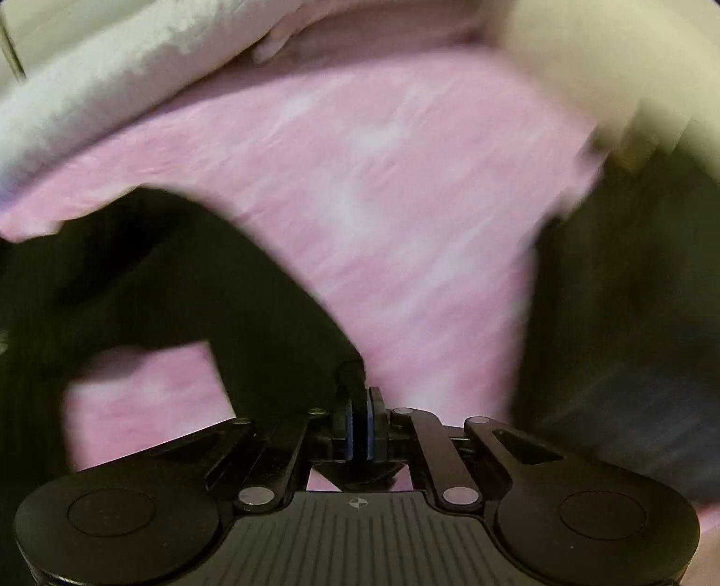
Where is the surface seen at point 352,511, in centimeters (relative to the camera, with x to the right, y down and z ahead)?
(-0.1, 3.7, 5.1)

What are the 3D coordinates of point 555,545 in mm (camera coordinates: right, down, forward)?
(32, 40, 38)

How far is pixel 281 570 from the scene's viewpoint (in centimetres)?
3.7

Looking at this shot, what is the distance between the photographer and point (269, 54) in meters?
0.407

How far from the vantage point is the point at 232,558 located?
0.038 meters

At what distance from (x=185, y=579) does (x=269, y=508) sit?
0.066 feet

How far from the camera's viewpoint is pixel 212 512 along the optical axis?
0.150ft

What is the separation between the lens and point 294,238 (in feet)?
0.765

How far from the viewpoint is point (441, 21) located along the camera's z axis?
43.9 cm

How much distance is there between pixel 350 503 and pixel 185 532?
2.9cm

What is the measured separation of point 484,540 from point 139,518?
0.059m

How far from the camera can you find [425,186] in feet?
0.959

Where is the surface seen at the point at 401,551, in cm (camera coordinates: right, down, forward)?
(0.7, 3.8, 4.1)

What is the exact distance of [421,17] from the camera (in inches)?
16.82

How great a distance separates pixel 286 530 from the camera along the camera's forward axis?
0.045 m

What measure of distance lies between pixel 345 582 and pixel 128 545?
0.035m

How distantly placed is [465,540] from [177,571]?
0.045 m
